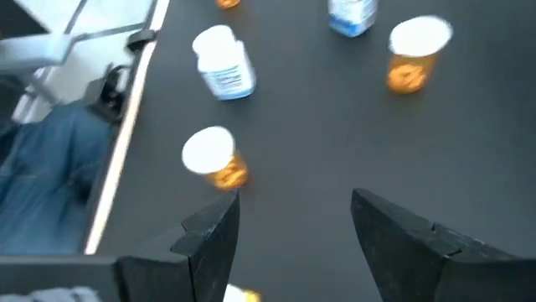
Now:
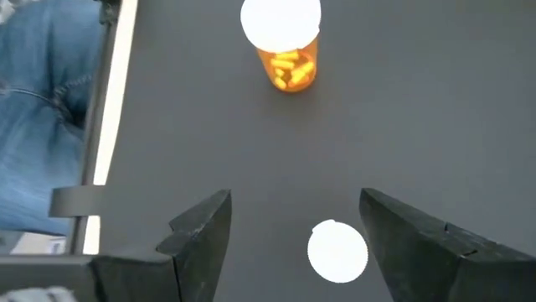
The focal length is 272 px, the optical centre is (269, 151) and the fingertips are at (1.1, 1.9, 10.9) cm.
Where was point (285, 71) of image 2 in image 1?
[225, 175]
